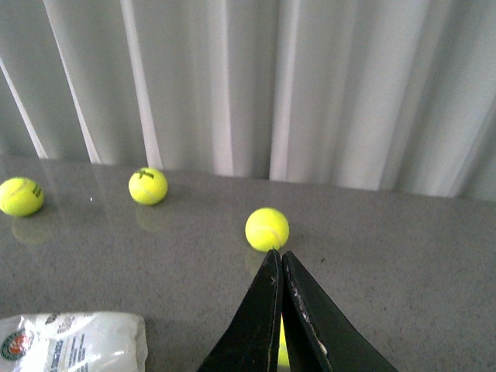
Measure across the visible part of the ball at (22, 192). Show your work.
Real size ≈ 6.6 cm
Edge pixels: (22, 177), (22, 215)
Apparent size = 215 - 177 = 38 px
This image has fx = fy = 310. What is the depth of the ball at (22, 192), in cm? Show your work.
Distance = focal length × real size / apparent size = 310 × 6.6 / 38 = 53.8 cm
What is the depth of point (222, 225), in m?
0.534
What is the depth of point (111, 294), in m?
0.411
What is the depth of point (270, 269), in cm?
8.7
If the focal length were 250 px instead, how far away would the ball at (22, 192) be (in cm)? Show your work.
Distance = focal length × real size / apparent size = 250 × 6.6 / 38 = 43.4 cm
